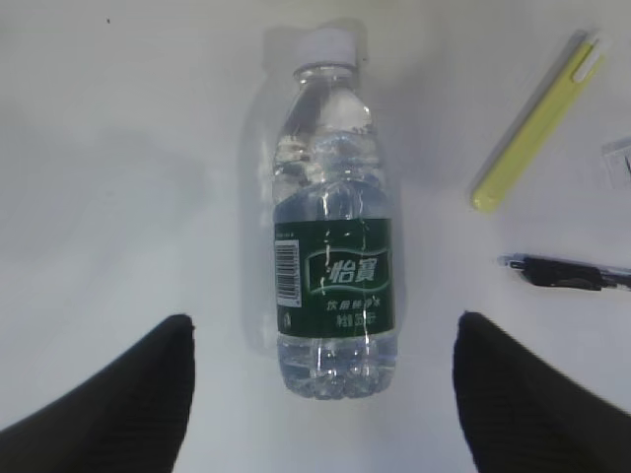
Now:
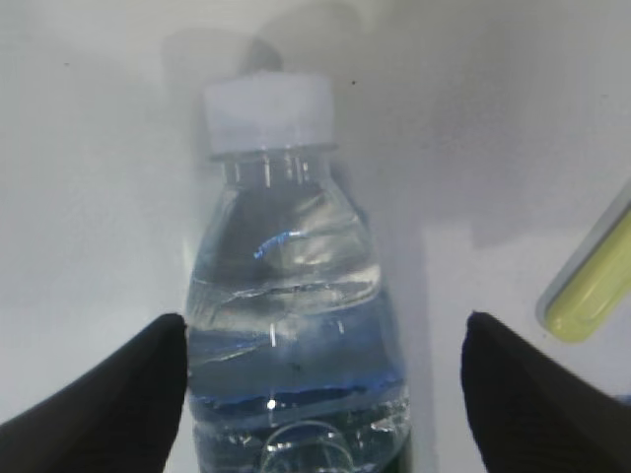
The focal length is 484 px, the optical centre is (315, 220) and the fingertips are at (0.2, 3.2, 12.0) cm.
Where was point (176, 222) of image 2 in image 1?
[267, 117]
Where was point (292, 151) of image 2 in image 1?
[334, 70]
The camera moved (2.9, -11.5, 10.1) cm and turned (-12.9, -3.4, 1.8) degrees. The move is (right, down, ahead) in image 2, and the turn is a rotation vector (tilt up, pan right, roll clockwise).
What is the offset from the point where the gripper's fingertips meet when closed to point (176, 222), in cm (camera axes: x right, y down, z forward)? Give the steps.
Same point in image 1: (267, 117)
Lens distortion: small
Without the rotation = (267, 117) rotated by (12.9, 3.4, -1.8) degrees = (288, -3)
Shift in y = -3 - 222 = -225 px
Pixels from centre = -3 - 220 = -223 px
Depth = (focal length * move down - pixels from centre * move ahead) / shift = (484 * (-11.5) - (-223) * 10.1) / (-225) = (-5566 - (-2252.3)) / (-225) = -3313.7 / (-225) = 14.7 cm
Right of the camera = (x - centre x) * depth / focal length = (176 - 315) * 14.7 / 484 = -4.2 cm
Down from the camera = (y - centre y) * depth / focal length = (222 - 220) * 14.7 / 484 = 0.1 cm
From the fingertips = (right, down, depth) - fingertips = (-4.2, 0.1, 14.7) - (0.2, 3.2, 12.0) = (-4.4, -3.1, 2.7) cm
Between the fingers? no
